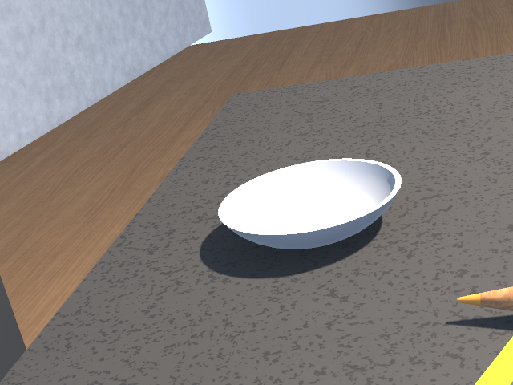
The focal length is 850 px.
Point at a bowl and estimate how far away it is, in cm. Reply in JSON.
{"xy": [311, 203], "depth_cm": 46.0}
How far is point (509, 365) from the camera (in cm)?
24.1
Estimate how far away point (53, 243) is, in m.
2.622
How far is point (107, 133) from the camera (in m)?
3.703
